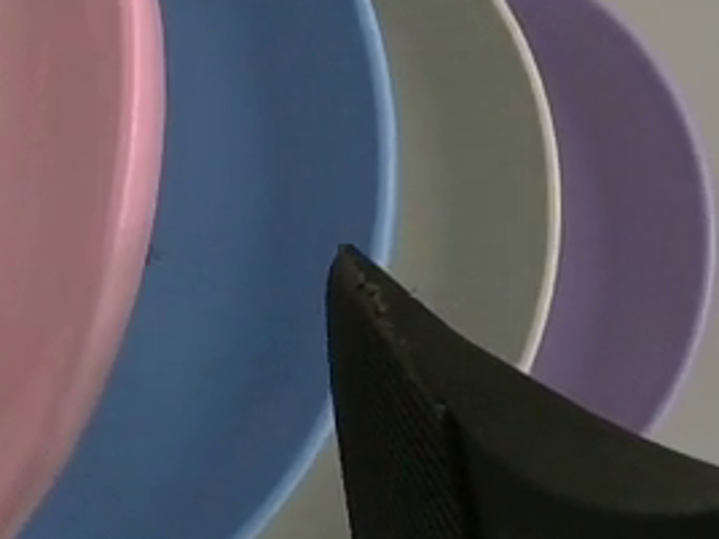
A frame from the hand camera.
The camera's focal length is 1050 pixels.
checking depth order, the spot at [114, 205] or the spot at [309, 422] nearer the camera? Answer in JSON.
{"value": "spot at [114, 205]"}
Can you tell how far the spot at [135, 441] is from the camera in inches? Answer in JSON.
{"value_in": 9.5}
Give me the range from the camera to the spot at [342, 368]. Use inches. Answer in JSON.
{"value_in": 5.3}
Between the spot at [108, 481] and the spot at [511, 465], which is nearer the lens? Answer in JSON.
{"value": "spot at [511, 465]"}
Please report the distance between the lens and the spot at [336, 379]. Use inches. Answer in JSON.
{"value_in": 5.5}
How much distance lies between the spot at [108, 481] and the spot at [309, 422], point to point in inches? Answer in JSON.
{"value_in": 2.5}
